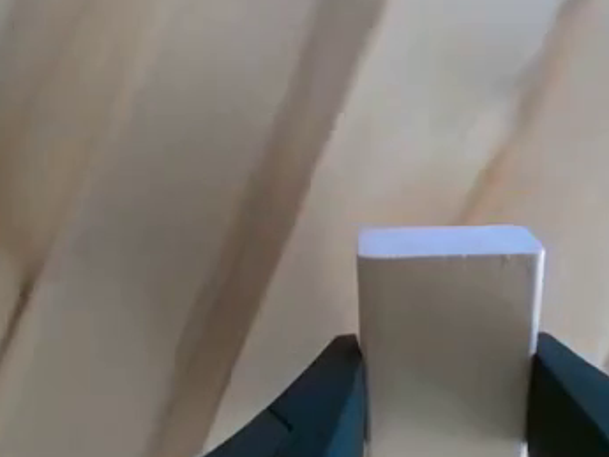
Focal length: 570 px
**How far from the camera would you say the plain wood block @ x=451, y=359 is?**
About 89 mm

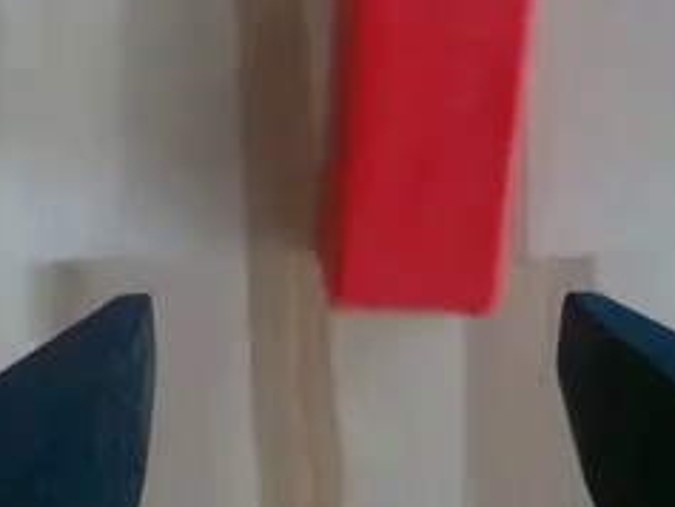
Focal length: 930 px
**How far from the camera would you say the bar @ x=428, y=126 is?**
About 151 mm

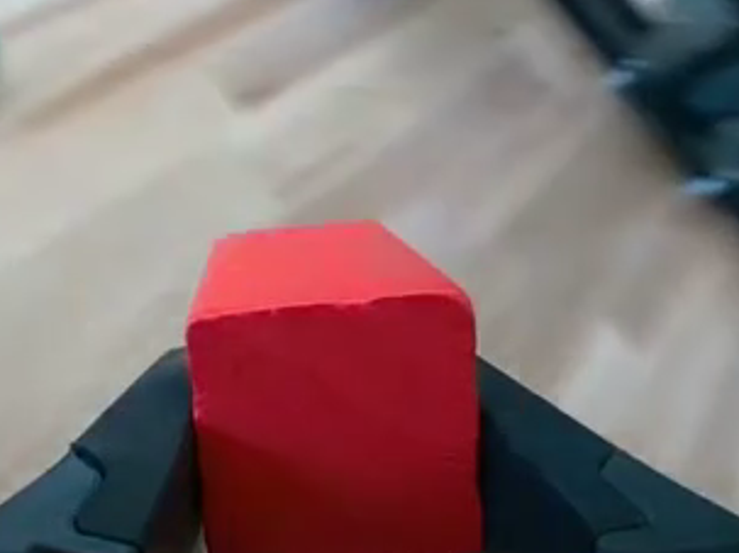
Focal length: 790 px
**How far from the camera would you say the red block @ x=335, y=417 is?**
About 82 mm

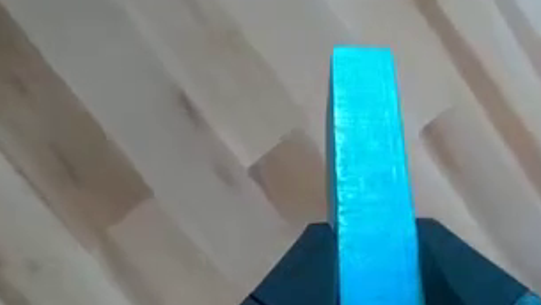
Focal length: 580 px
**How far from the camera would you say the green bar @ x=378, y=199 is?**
About 101 mm

